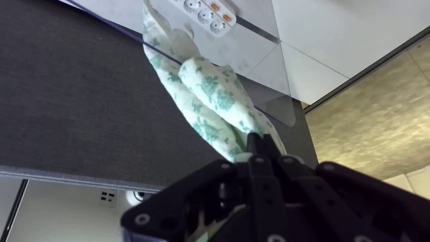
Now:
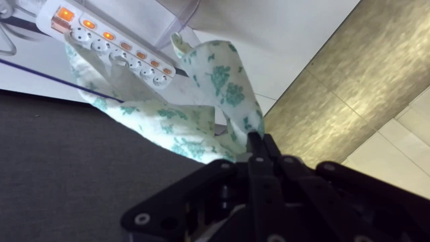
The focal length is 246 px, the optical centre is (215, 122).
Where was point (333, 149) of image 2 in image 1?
[410, 152]
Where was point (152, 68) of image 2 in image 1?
[212, 12]
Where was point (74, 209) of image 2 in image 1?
[109, 130]
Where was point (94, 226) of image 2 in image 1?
[122, 149]
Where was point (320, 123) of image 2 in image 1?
[404, 119]
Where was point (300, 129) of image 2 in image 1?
[376, 120]
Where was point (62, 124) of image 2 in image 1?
[119, 51]
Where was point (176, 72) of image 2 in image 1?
[237, 21]
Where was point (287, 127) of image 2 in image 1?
[360, 114]
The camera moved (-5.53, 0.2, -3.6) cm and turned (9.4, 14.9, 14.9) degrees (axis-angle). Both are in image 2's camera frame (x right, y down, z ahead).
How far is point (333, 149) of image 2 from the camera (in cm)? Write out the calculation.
In image 1: (410, 152)
Lens distortion: small
Without the rotation = (410, 152) rotated by (-9.4, -14.9, -14.9) degrees = (330, 149)
Parallax in x = 330 - 333 = -3 px, too small to triangulate
Depth by eye ~ 360.7 cm
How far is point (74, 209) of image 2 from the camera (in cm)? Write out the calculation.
In image 1: (109, 130)
Lens distortion: small
Without the rotation = (109, 130) rotated by (-9.4, -14.9, -14.9) degrees = (30, 218)
Parallax in x = 30 - 74 = -44 px
Pixels from centre = 30 - 215 = -185 px
Depth = (focal length * move right - pixels from centre * move ahead) / parallax = (246 * (-5.53) - (-185) * (-3.6)) / (-44) = (-1360.38 - 666) / (-44) = -2026.38 / (-44) = 46.1 cm
